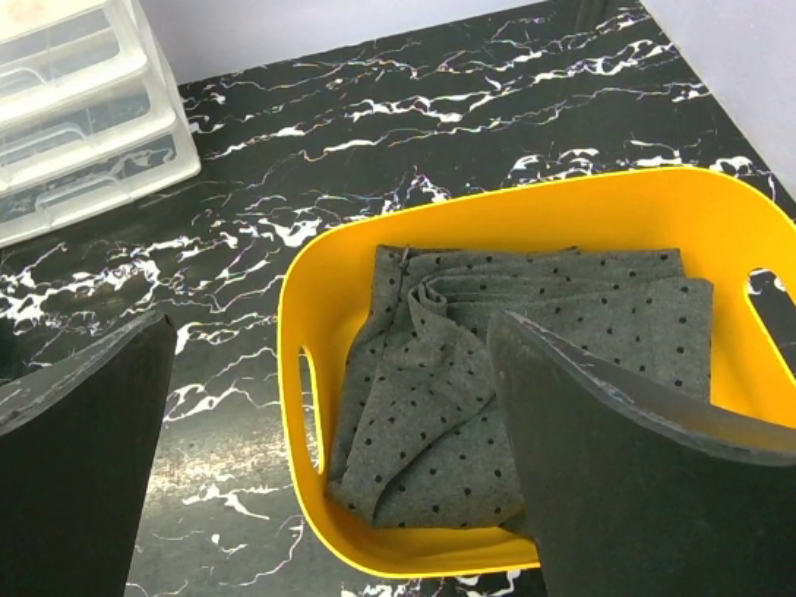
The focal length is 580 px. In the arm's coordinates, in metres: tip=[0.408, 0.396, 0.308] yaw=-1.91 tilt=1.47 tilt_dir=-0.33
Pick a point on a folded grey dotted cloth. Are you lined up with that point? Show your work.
Folded grey dotted cloth: pixel (441, 385)
Where the gripper would land, going straight down: (373, 493)
Offset right in the picture ≈ 0.047 m
Offset up in the picture ≈ 0.074 m
Picture right, in the arm's axes = (cos(yaw), sin(yaw)) = (cos(-1.91), sin(-1.91)) = (-0.333, -0.943)
Picture up, in the arm's axes = (-sin(yaw), cos(yaw)) = (0.943, -0.333)
Move = offset right × picture right + offset up × picture up = 0.047 × (-0.333, -0.943) + 0.074 × (0.943, -0.333) = (0.054, -0.069) m
Target = tip + move = (0.408, 0.396) + (0.054, -0.069) = (0.462, 0.327) m
Distance to move = √(0.054² + (-0.069)²) = 0.088 m
Lined up (within 0.02 m)? 0.088 ≥ 0.02, so no
